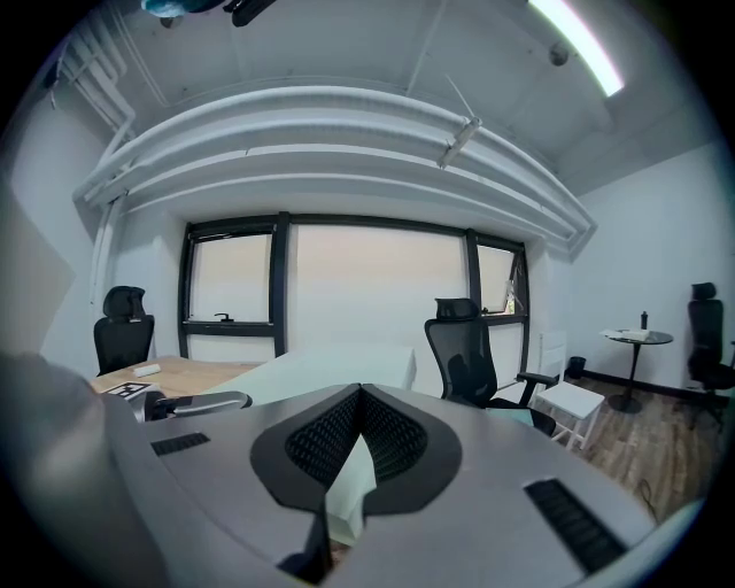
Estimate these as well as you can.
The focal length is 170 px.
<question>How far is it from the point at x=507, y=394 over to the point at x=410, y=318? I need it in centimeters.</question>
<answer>137.8 centimeters</answer>
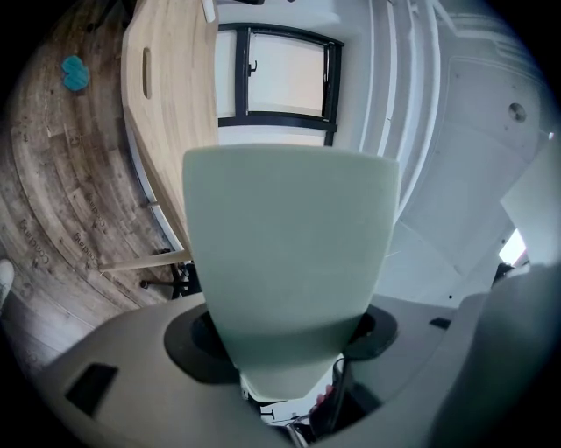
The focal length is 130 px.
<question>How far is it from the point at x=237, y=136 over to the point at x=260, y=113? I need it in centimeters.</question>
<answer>28.5 centimeters</answer>
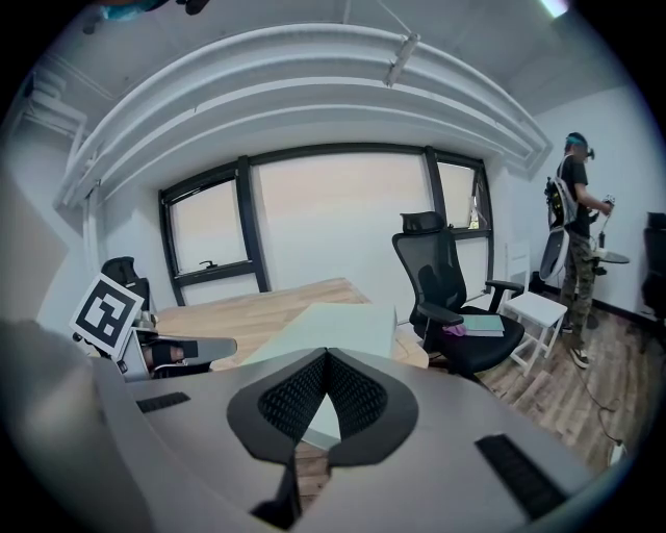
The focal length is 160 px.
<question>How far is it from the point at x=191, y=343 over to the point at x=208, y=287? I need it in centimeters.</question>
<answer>133.5 centimeters</answer>
